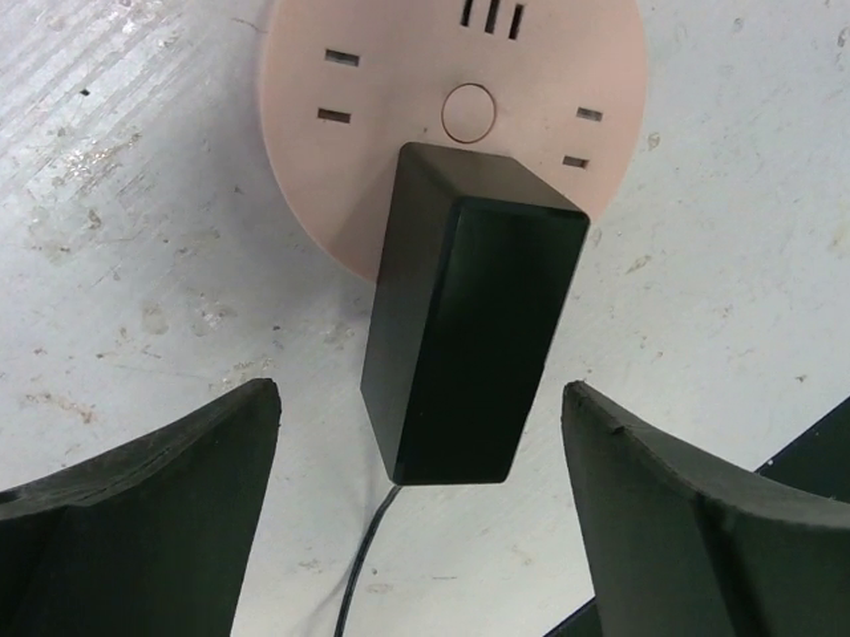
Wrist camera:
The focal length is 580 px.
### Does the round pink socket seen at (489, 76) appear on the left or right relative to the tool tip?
Right

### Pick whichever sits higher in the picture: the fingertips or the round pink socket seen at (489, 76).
The round pink socket seen at (489, 76)

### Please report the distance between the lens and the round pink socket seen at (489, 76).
About 14.1 centimeters

